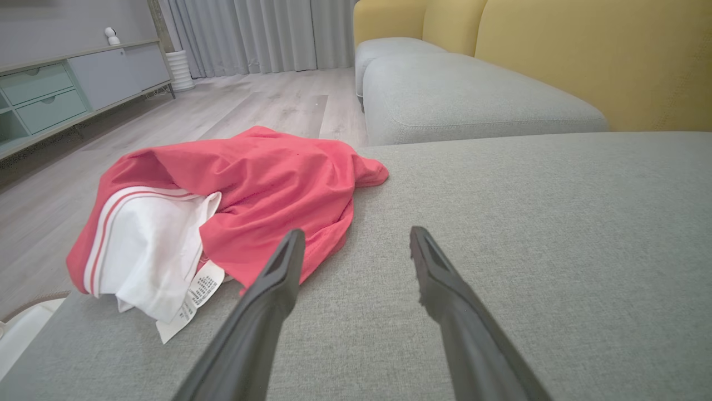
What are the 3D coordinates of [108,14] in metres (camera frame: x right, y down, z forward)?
(-2.121, -1.699, 2.188)

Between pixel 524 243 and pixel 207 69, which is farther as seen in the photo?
pixel 207 69

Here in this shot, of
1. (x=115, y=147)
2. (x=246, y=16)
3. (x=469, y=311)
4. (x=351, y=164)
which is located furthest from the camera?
(x=246, y=16)

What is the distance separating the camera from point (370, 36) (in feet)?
8.30

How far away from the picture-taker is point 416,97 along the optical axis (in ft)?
2.40

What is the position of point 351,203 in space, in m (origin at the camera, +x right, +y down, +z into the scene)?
(-0.005, -0.010, 0.282)

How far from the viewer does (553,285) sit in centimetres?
20.2

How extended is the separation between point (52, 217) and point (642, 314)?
1.66m

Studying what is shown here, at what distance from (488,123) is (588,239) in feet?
1.55

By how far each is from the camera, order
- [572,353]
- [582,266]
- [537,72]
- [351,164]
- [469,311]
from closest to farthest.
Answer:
[469,311] → [572,353] → [582,266] → [351,164] → [537,72]

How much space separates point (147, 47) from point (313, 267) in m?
2.98

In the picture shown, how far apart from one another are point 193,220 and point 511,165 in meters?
0.37

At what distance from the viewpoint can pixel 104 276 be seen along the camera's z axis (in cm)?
21.1

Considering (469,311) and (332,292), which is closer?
(469,311)

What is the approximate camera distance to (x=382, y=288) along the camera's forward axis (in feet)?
0.70

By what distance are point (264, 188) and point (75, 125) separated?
7.578ft

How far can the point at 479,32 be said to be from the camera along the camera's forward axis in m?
1.40

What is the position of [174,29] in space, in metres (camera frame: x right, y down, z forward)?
(-2.083, -2.106, 3.018)

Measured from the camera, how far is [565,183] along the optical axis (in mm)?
302

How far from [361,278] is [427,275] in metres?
0.14

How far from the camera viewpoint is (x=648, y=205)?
263 millimetres

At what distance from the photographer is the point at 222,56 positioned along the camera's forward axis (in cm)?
330.4

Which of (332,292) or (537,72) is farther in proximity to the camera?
(537,72)
